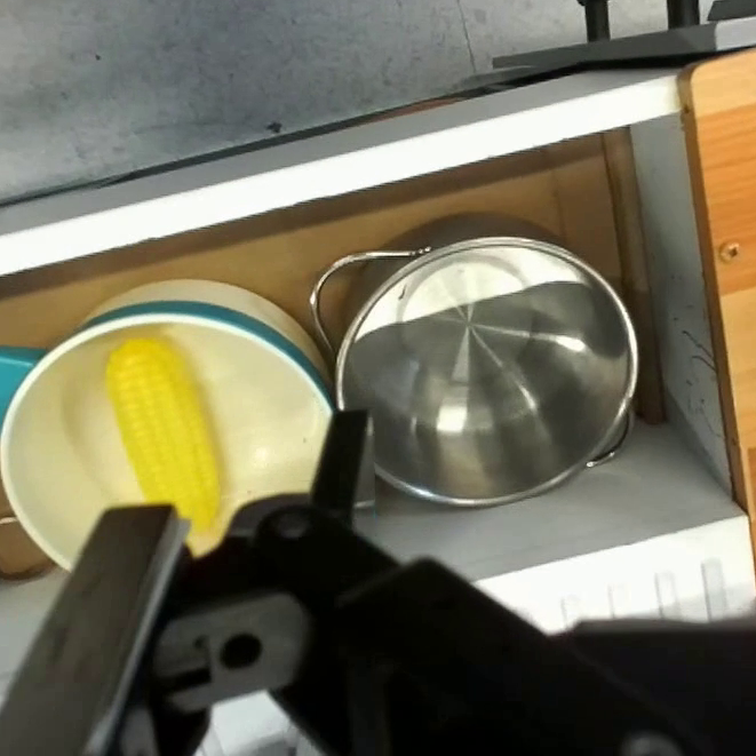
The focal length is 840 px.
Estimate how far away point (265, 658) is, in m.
0.101
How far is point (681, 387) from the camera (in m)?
0.355
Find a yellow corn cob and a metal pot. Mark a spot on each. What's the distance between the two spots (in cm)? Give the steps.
Yellow corn cob: pixel (149, 376), depth ≈ 33.9 cm
Metal pot: pixel (490, 351), depth ≈ 36.2 cm
Difference in the image plane ≈ 13.9 cm
Depth difference = 36.2 − 33.9 = 2.3 cm
Straight-line distance = √(difference in the image plane² + depth difference²) = √(13.9² + 2.3²) = 14.1 cm
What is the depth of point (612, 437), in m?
0.354
